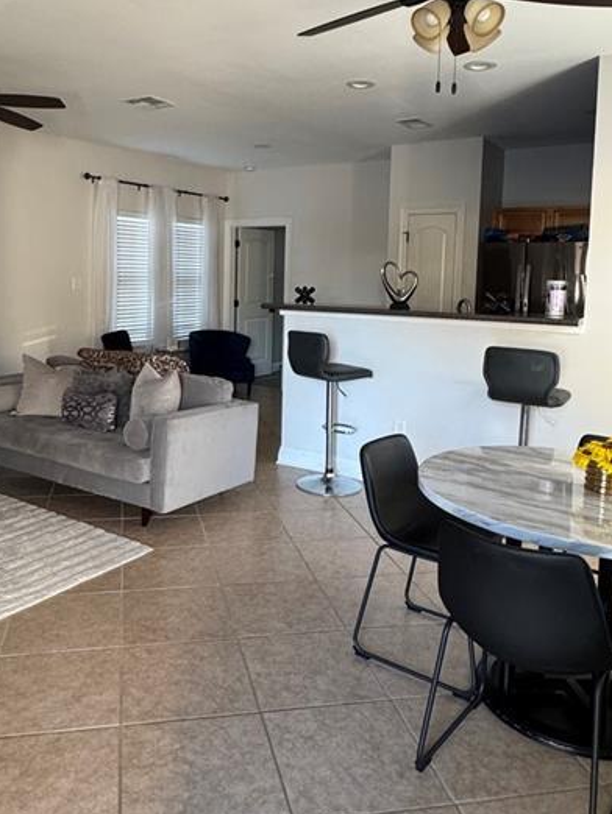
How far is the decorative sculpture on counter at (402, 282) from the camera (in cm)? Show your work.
Opposite edges: (394, 261), (394, 310)
Actual size ≈ 35.8 cm
Apparent size = 310 - 261 = 49 px
Focal length ≈ 640 px
Distance from the camera = focal length * actual size / apparent size = 640 * 35.8 / 49 = 467.6 cm
